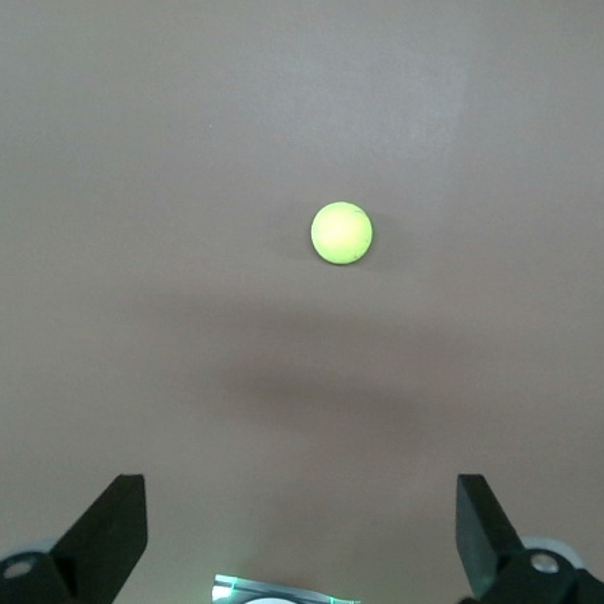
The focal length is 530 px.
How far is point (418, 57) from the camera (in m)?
0.563
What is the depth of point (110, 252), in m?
0.610
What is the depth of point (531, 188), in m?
0.584
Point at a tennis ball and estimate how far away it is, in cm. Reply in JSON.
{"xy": [342, 226], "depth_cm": 54.9}
